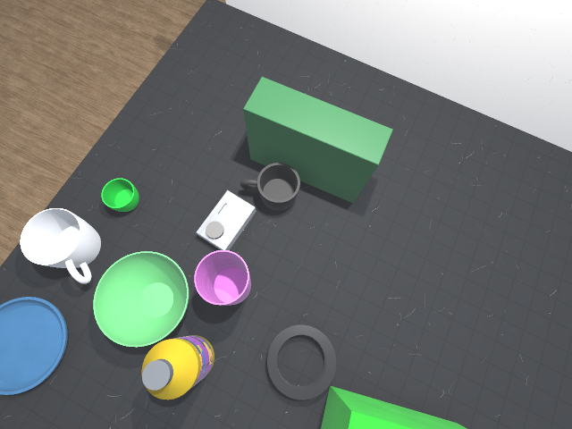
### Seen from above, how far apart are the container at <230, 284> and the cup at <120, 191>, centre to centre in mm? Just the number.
243

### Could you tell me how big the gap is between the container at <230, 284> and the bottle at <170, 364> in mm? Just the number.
55

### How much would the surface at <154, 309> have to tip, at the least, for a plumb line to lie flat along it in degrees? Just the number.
90

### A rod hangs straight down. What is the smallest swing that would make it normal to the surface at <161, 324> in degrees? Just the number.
52

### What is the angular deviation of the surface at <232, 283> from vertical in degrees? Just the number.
90

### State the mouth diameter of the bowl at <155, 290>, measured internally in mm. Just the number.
131

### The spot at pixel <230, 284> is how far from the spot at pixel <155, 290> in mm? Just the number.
123

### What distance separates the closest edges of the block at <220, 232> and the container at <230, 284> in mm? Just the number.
22

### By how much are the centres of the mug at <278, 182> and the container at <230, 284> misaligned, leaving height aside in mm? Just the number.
180

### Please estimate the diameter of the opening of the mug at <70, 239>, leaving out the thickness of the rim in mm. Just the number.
84

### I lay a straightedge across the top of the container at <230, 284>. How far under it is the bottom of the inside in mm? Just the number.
114

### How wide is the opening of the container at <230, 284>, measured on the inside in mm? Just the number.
69

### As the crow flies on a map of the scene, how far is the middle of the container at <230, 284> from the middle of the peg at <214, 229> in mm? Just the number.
93

